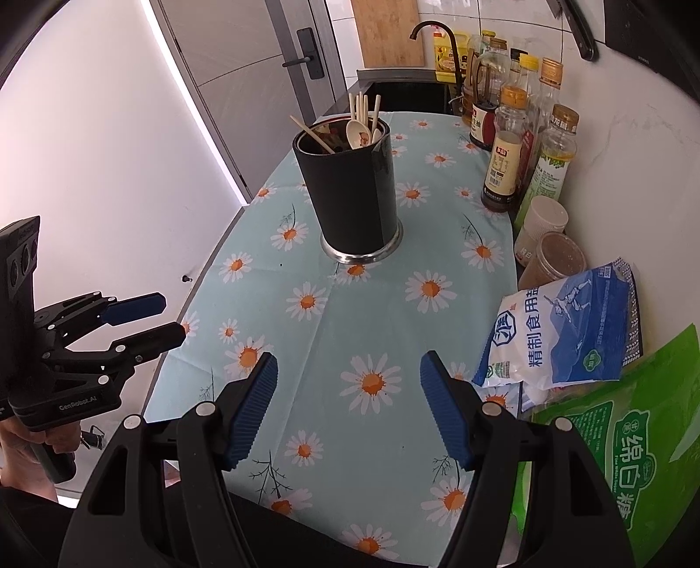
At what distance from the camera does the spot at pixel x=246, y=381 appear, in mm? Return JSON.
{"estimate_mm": 93}
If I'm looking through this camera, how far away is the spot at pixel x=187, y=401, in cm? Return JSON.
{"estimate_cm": 29.4}
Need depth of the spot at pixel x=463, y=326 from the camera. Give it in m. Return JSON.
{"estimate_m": 0.285}
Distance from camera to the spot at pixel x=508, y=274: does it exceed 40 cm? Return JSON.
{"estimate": false}
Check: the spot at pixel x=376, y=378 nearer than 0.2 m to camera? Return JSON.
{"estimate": false}
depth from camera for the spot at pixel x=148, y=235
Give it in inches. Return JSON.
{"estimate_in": 46.3}
